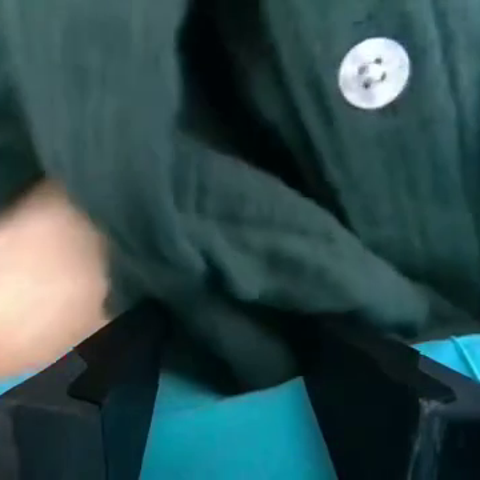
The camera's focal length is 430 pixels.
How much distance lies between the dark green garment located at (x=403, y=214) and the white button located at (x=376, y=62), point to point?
Approximately 3 cm.
